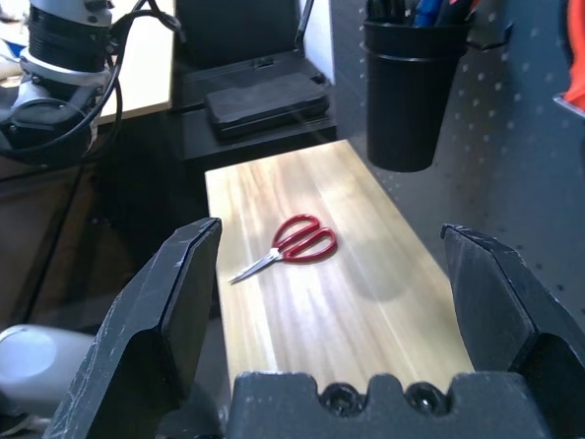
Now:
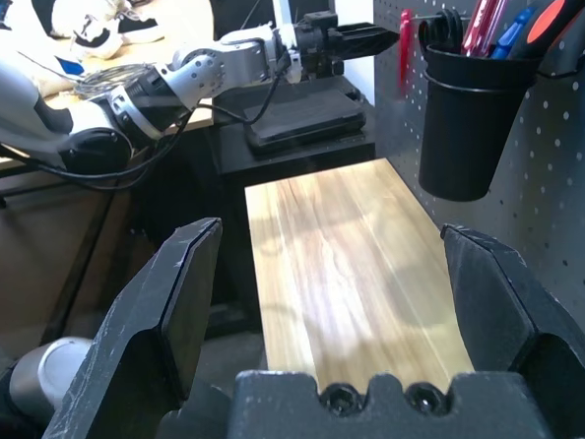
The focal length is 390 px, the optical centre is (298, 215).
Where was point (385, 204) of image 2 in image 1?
[344, 184]
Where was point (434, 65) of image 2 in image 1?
[370, 36]
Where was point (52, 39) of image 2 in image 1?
[1, 23]
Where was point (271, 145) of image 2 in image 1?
[235, 129]
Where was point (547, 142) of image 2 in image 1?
[482, 113]
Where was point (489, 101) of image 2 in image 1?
[421, 71]
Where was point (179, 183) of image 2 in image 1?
[140, 170]
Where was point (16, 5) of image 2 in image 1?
out of view
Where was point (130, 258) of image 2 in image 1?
[96, 250]
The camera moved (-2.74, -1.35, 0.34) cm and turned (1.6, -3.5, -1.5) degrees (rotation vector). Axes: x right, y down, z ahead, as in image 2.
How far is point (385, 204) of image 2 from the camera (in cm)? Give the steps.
In image 1: (344, 184)
Lens distortion: small
Without the rotation = (344, 184) rotated by (-1.6, 3.5, 1.5) degrees = (369, 196)
Disparity in x = 369 − 385 = -16 px
Pixels from centre = 369 − 298 = 71 px
Depth = (focal length × move right − pixels from centre × move ahead) ÷ disparity = (390 × (-2.74) − 71 × 0.34) ÷ (-16) = (-1068.6 − 24.14) ÷ (-16) = -1092.74 ÷ (-16) = 68.3 cm
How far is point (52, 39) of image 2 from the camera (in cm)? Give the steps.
In image 1: (1, 23)
Lens distortion: small
Without the rotation = (1, 23) rotated by (-1.6, 3.5, 1.5) degrees = (45, 37)
Disparity in x = 45 − 52 = -7 px, too small to triangulate
Depth ≈ 157.7 cm
